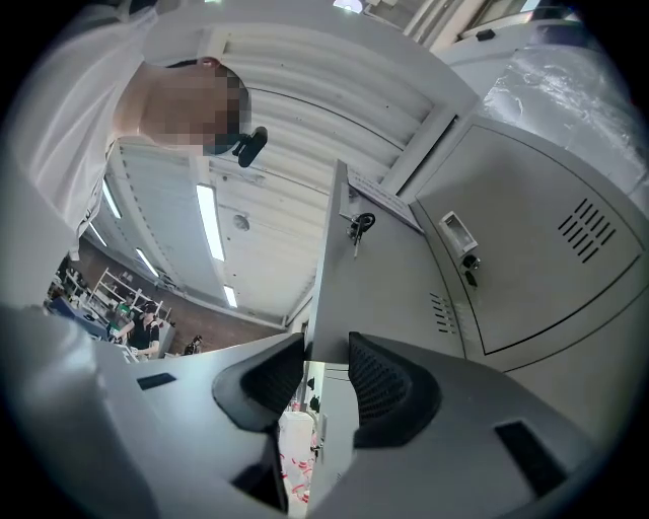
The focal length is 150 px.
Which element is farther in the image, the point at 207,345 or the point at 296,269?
the point at 207,345

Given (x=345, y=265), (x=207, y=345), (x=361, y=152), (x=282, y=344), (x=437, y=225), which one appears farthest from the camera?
(x=207, y=345)

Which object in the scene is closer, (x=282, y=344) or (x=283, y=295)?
(x=282, y=344)

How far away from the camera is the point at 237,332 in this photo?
381.7 centimetres

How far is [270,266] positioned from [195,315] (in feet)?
11.091

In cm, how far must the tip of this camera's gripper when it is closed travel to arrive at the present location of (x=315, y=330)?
0.1

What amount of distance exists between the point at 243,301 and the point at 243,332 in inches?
37.00

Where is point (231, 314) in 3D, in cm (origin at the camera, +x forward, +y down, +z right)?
(401.9, 169.6, -280.1)

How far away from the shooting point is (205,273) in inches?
122.18

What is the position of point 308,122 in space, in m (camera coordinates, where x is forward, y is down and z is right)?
(1.039, -1.152, -0.140)

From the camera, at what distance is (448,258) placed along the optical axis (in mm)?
257

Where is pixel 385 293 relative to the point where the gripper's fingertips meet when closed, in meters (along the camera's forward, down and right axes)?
(0.040, -0.017, 0.068)

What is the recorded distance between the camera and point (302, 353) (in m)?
0.097

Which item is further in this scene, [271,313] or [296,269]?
[271,313]

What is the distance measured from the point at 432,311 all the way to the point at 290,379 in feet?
0.586

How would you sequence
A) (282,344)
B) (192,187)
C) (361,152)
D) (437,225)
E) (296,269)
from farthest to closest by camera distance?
(296,269)
(192,187)
(361,152)
(437,225)
(282,344)

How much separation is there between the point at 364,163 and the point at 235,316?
492.4 cm

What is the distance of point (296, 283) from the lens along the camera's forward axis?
2.984 metres

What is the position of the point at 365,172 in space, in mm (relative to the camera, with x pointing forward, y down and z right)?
(1349, -830, 391)

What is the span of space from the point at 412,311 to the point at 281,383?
0.145 meters

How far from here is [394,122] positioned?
96.2 centimetres

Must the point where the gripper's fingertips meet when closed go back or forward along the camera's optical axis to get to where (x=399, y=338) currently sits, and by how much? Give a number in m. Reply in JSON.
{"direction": "forward", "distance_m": 0.024}

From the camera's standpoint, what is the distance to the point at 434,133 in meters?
0.834

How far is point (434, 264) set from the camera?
270mm

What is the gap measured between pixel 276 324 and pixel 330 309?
485.4cm

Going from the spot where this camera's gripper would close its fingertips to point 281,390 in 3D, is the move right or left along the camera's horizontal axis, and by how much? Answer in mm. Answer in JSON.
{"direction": "left", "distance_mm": 18}

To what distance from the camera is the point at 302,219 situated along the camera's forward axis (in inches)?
72.09
